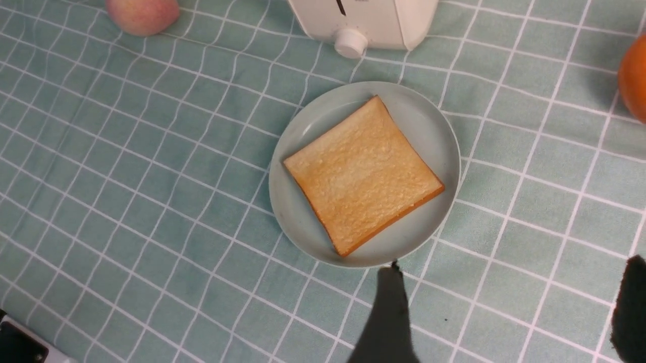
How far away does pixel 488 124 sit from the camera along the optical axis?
1.403ft

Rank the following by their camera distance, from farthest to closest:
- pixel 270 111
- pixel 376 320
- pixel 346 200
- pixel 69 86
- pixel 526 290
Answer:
pixel 69 86 → pixel 270 111 → pixel 346 200 → pixel 526 290 → pixel 376 320

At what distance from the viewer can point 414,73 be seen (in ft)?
1.53

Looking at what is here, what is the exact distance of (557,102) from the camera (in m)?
0.42

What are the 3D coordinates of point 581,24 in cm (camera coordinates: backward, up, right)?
(-43.1, 15.5, 23.3)

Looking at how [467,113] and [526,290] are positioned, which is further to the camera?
[467,113]

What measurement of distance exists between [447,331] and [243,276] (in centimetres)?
20.6

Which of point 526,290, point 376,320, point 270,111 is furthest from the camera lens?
point 270,111

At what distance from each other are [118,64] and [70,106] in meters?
0.09

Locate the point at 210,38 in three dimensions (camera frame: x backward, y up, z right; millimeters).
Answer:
(-573, 190, -153)

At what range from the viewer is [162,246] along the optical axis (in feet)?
1.67

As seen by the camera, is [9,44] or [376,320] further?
[9,44]

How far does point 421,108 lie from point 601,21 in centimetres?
18.1

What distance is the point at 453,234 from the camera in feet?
1.35

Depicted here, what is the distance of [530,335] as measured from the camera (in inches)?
14.69

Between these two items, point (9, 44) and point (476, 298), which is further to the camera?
point (9, 44)

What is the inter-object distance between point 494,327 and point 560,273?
7.0 cm

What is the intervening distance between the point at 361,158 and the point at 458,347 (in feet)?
0.61

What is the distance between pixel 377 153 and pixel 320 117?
0.09 m

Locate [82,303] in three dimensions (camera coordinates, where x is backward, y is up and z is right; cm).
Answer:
(-52.0, -12.8, -28.3)

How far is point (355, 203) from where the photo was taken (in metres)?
0.42

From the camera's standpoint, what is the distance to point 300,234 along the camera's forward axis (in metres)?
0.45

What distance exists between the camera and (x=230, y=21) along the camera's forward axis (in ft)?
1.87
